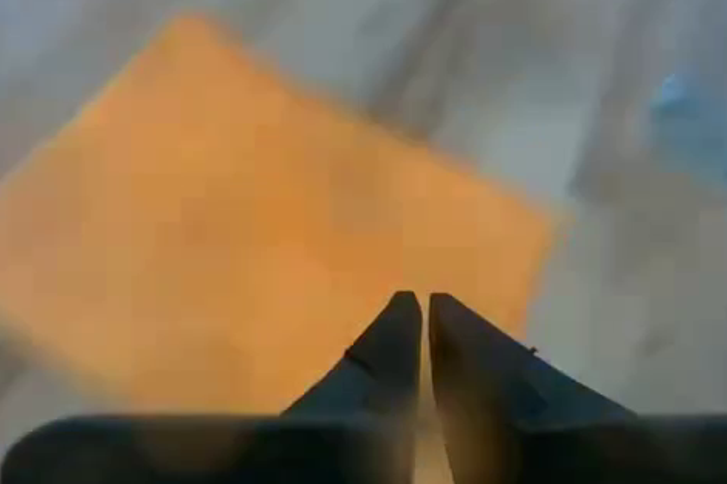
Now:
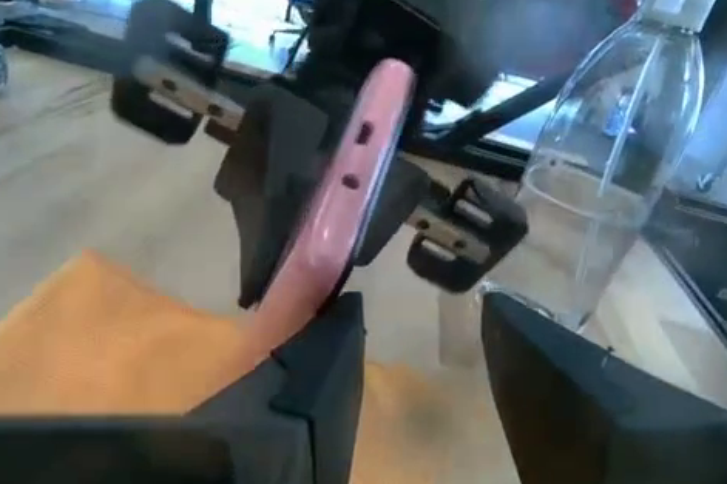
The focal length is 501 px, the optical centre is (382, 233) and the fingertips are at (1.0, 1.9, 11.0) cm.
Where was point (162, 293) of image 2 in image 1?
[268, 70]
